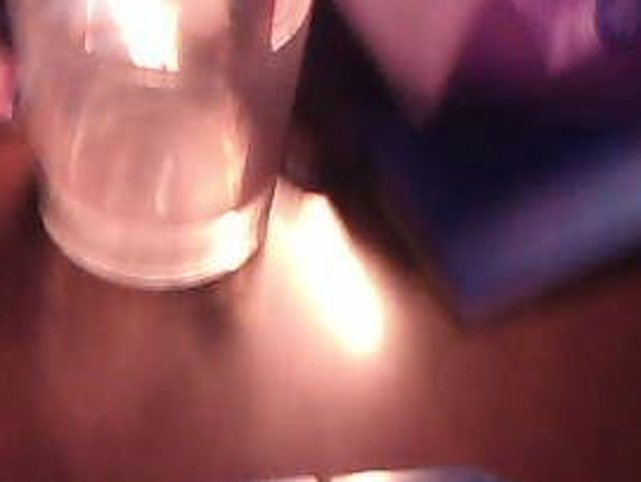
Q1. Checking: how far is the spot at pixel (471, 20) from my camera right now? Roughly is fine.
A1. Looks like 313 mm.

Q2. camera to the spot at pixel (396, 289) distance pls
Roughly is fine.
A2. That's 334 mm.

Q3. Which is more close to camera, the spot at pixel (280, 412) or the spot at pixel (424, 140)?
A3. The spot at pixel (280, 412) sits closer.

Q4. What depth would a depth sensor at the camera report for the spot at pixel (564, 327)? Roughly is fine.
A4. I'd estimate 333 mm.

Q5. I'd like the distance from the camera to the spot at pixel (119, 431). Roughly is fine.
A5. Maybe 294 mm.

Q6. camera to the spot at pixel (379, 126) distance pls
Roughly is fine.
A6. Around 361 mm.

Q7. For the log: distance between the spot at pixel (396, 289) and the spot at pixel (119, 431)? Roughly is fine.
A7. Close to 95 mm.

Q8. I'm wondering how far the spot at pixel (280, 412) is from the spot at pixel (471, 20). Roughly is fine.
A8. approx 126 mm

